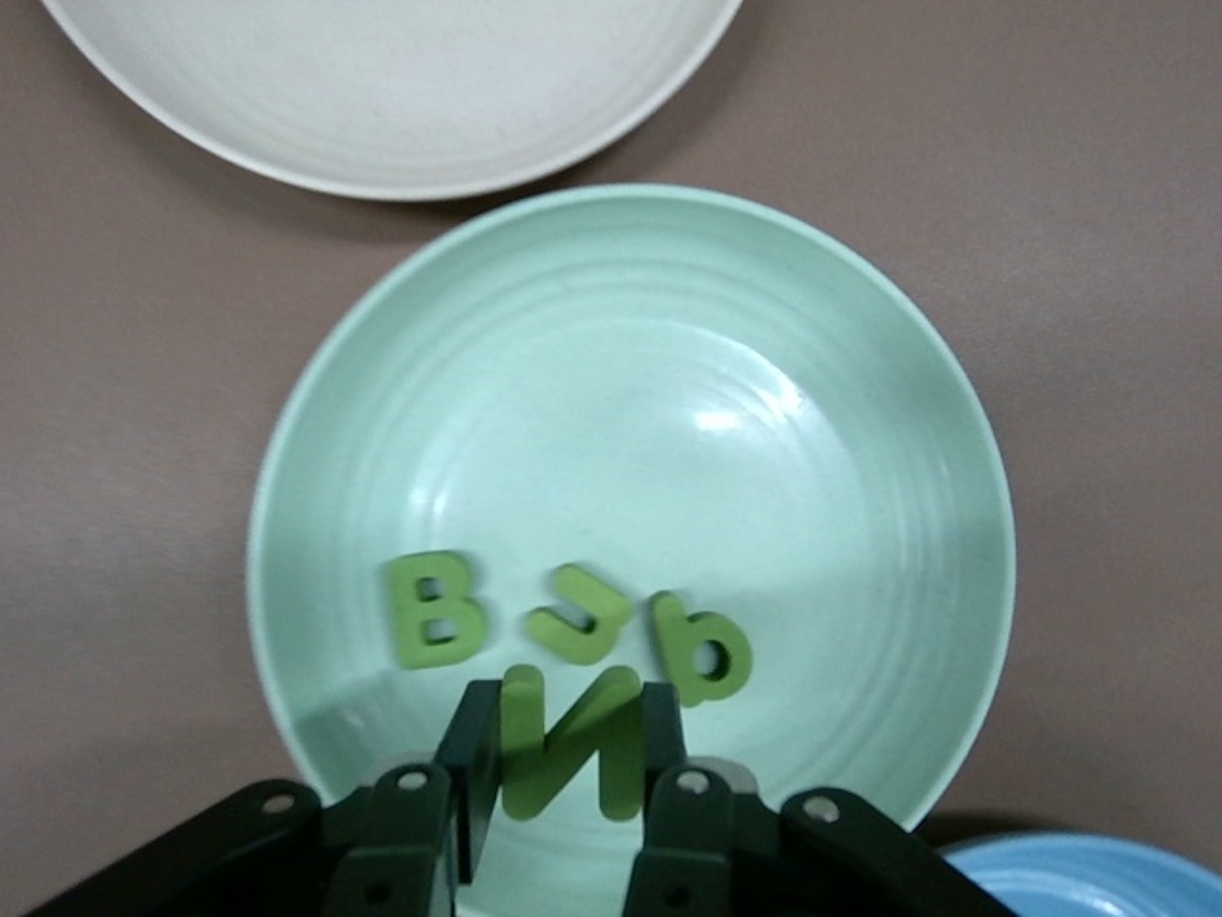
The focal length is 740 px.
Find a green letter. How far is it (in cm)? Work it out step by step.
Position in the image: (440, 619)
Edges: (432, 553), (445, 663)
Size in pixels = √((445 - 432)² + (663 - 553)²) = 111 px
Physical size ≈ 3.0 cm
Depth = focal length × physical size / size in pixels = 740 × 3.0 / 111 = 20.0 cm
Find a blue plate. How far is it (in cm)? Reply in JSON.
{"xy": [1045, 874], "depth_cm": 21.0}
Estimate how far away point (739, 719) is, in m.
0.213
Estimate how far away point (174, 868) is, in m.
0.095
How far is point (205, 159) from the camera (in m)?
0.205
